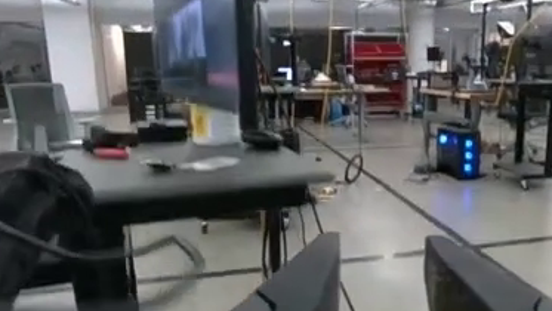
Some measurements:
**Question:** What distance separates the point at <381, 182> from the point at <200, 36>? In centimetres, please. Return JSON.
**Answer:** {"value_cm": 378}

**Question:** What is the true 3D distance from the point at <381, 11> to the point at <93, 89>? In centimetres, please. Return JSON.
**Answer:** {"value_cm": 338}

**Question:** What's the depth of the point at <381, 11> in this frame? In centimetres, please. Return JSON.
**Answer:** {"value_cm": 558}

